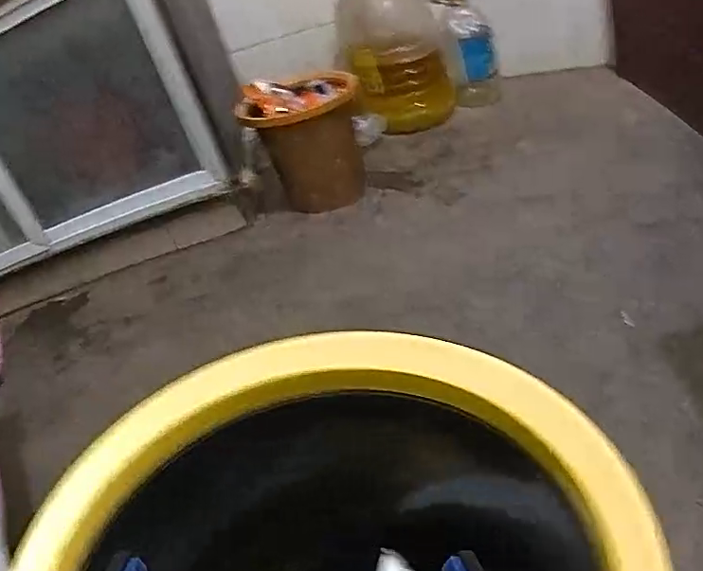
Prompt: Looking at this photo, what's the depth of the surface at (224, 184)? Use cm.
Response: Around 126.7 centimetres.

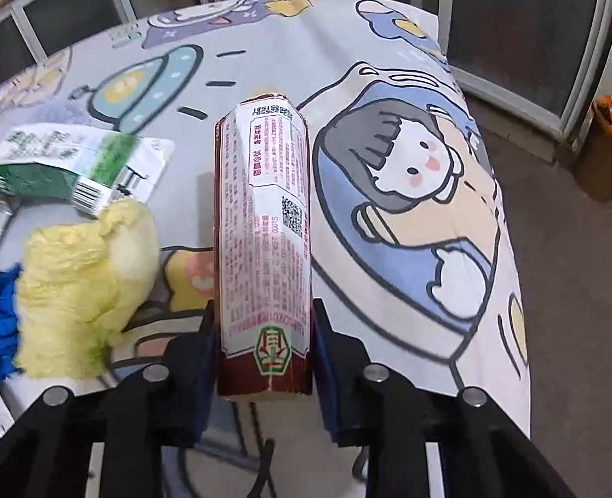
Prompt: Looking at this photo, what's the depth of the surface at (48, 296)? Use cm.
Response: Around 14.3 centimetres.

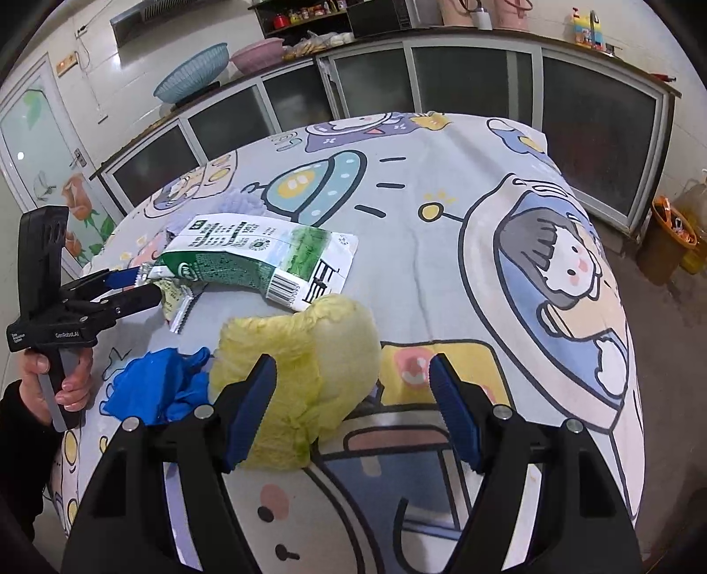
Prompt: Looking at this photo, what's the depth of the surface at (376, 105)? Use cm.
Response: Around 125.3 centimetres.

